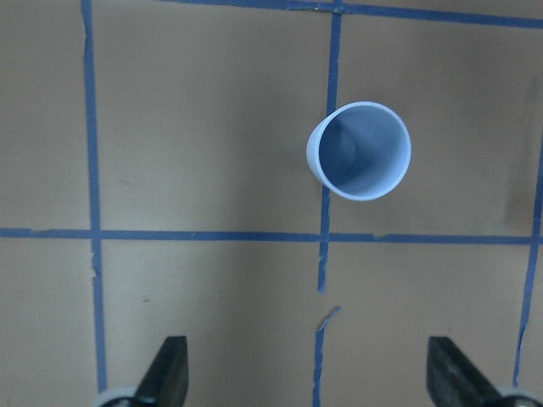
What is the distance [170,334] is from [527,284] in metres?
0.411

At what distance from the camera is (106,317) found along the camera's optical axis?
1.387ft

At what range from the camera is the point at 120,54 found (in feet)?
1.262

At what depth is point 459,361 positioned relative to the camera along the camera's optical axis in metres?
0.124

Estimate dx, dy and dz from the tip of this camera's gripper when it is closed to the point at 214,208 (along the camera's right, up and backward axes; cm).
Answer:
(-7.5, 5.4, -25.4)

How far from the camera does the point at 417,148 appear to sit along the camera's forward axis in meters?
0.422

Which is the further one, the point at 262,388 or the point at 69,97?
the point at 262,388

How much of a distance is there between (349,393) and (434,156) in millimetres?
287

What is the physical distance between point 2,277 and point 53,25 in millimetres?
260

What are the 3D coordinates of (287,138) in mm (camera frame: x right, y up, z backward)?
(14, 69, -410)

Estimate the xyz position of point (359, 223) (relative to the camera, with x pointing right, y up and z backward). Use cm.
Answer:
(9.3, -2.0, -42.9)

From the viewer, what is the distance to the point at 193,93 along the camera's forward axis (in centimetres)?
39.6

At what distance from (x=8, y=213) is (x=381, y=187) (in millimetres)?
368

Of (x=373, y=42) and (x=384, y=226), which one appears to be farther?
(x=384, y=226)

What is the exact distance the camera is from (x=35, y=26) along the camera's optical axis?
0.375 m

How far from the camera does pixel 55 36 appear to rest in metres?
0.377

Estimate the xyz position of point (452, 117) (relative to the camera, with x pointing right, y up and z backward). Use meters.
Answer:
(0.191, 0.094, -0.420)

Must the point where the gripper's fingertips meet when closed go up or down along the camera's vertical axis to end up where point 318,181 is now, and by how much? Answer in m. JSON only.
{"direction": "up", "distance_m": 0.083}

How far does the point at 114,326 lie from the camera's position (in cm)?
42.5

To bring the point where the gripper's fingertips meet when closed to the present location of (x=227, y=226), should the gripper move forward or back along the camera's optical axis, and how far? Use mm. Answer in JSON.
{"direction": "forward", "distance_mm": 258}

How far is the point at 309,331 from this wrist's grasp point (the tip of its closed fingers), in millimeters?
296

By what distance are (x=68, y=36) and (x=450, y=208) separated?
43.0 cm

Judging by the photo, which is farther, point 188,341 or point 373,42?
point 188,341

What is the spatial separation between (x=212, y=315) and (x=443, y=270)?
26.3cm

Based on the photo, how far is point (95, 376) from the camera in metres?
0.432
